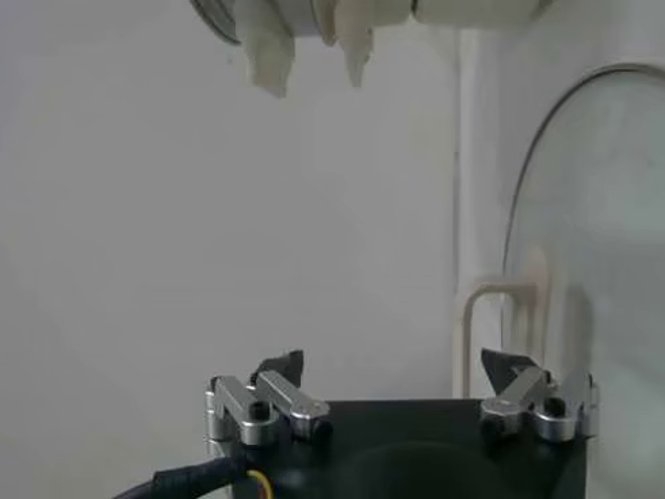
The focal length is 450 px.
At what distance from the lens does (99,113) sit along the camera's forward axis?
0.651 m

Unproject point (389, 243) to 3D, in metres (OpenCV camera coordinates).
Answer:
(0.082, -0.009, 0.633)

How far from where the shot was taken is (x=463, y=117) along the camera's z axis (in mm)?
563

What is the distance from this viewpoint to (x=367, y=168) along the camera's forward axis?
0.624 m

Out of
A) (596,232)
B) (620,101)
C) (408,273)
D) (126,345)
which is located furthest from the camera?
(126,345)

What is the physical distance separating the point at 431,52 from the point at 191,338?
532 mm

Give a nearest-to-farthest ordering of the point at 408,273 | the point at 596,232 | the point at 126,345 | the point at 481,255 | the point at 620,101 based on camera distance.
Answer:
the point at 620,101 < the point at 596,232 < the point at 481,255 < the point at 408,273 < the point at 126,345

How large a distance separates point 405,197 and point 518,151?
11.03 inches

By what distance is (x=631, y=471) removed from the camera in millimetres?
186

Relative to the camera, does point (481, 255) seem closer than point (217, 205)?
Yes

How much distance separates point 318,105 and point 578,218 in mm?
452

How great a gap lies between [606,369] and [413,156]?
44.7 centimetres

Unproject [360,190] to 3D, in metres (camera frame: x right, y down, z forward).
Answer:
(0.041, -0.083, 0.628)

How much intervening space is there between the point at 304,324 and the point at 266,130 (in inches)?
11.08

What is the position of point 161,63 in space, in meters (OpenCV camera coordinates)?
(-0.233, -0.256, 0.632)

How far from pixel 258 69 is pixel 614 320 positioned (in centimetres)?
24.1

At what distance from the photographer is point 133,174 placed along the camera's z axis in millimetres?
657

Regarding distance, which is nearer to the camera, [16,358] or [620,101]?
[620,101]

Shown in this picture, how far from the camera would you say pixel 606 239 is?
0.209 metres

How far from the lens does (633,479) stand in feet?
0.611

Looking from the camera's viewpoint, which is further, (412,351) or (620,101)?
(412,351)

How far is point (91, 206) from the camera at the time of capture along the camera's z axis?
26.35 inches

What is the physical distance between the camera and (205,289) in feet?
2.191
